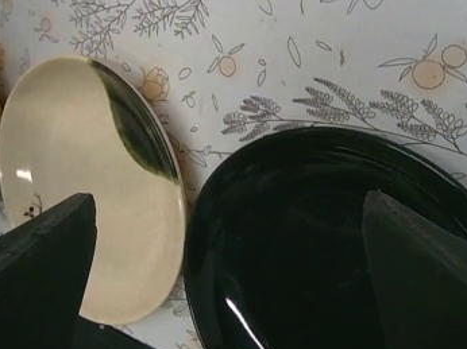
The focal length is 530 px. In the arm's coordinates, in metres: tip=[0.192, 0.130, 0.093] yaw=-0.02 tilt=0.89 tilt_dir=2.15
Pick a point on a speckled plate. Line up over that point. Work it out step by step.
Speckled plate: pixel (78, 132)
Going straight down, the gripper lands at: (333, 159)
Offset right in the picture ≈ -0.164 m
Offset up in the picture ≈ -0.007 m (measured in the arm's xy plane; from this camera angle, the point appears above the landing spot)
Picture right, in the arm's axes = (cos(yaw), sin(yaw)) = (cos(-0.02), sin(-0.02)) = (1.000, -0.020)
Picture up, in the arm's axes = (-sin(yaw), cos(yaw)) = (0.020, 1.000)
Move = offset right · picture right + offset up · picture up = -0.164 · (1.000, -0.020) + (-0.007) · (0.020, 1.000) = (-0.164, -0.004) m
New position = tip + move = (0.192, 0.130) + (-0.164, -0.004) = (0.028, 0.126) m
Length of the move = √((-0.164)² + (-0.004)²) = 0.164 m
Lined up before the move (within 0.02 m)? 0.164 ≥ 0.02, so no
